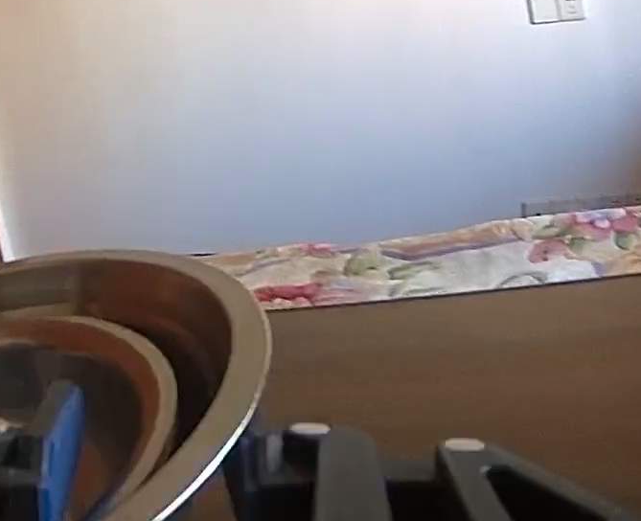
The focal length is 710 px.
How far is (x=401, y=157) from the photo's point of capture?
2.036 meters

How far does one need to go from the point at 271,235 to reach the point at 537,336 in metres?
1.830

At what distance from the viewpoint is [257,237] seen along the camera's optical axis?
217.1cm

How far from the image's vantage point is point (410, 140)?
201.6cm

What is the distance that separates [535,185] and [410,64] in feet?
1.643

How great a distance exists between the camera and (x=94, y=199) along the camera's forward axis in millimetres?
2214

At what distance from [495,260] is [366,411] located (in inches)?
37.95

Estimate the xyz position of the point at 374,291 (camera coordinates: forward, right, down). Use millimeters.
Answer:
(1192, 92, 52)

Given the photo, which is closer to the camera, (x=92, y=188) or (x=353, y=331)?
(x=353, y=331)

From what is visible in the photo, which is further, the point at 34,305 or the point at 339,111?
the point at 339,111

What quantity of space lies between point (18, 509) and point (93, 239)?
7.490ft

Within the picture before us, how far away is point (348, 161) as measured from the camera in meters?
2.061

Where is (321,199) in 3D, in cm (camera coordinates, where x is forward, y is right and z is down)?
(210.7, 0.4, -18.1)

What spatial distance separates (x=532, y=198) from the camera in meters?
2.012

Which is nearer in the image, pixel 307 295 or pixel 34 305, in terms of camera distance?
pixel 34 305

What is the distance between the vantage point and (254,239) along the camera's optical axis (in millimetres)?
2173

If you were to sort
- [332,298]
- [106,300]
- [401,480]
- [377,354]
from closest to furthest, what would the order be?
[401,480]
[106,300]
[377,354]
[332,298]

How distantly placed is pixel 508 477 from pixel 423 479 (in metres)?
0.017

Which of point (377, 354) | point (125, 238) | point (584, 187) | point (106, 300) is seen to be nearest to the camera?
point (106, 300)

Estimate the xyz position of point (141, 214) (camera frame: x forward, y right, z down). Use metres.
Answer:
(2.204, -0.572, -0.150)

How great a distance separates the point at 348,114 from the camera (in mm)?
2019

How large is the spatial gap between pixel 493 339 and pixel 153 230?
6.433ft

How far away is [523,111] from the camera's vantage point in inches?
76.52
